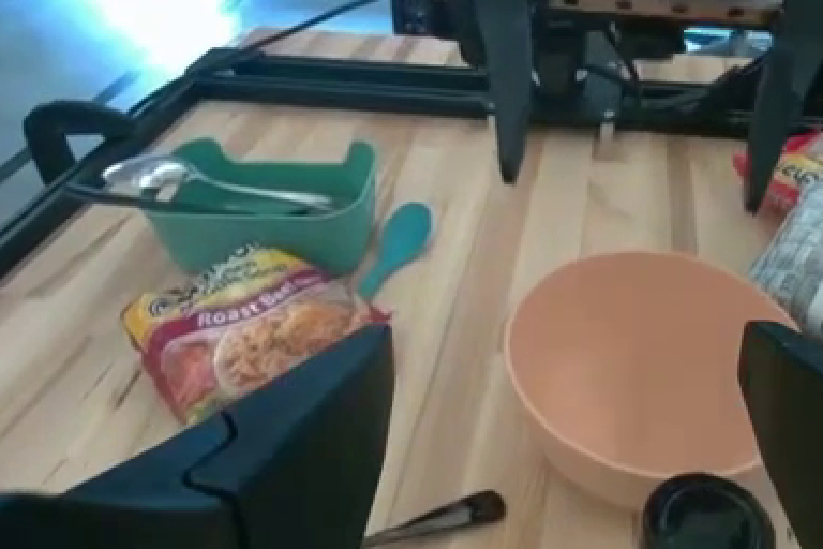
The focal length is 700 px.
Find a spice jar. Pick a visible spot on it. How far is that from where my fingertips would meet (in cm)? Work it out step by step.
Where the fingertips would meet: at (581, 355), depth ≈ 11.0 cm
Spice jar: at (706, 545), depth ≈ 22.9 cm
Forward = object depth − fingertip depth = 22.9 − 11.0 = 11.9 cm
Right of the fingertips ≈ 5.3 cm
Down from the fingertips ≈ 8.4 cm
Distance = √(forward² + right² + down²) = √(11.9² + 5.3² + 8.4²) = 15.5 cm
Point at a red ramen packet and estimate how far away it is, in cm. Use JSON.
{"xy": [223, 331], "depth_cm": 37.9}
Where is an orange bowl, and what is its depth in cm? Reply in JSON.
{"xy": [629, 322], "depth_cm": 41.2}
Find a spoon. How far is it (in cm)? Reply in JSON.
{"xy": [148, 172], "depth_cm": 48.7}
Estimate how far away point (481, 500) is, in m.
0.351
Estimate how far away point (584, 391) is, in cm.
41.0
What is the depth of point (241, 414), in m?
0.073
